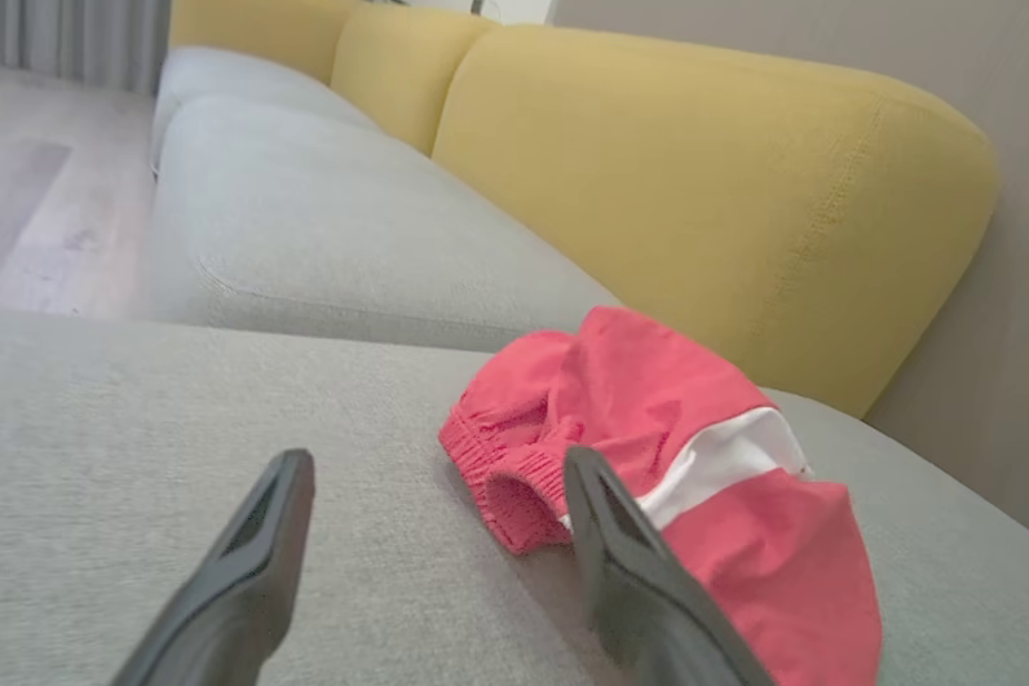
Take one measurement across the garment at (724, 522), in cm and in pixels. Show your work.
True size ≈ 19.6 cm
Endpoints: (480, 370), (881, 620)
Size in pixels = √((881 − 480)² + (620 − 370)²) = 473 px
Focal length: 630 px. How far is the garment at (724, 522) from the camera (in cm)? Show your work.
Distance = focal length × true size ÷ size in pixels = 630 × 19.6 ÷ 473 = 26.1 cm
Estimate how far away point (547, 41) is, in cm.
119.3
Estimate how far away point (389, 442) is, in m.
0.295
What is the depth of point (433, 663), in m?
0.197
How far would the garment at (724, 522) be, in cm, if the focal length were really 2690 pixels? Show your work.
Distance = focal length × true size ÷ size in pixels = 2690 × 19.6 ÷ 473 = 111.5 cm
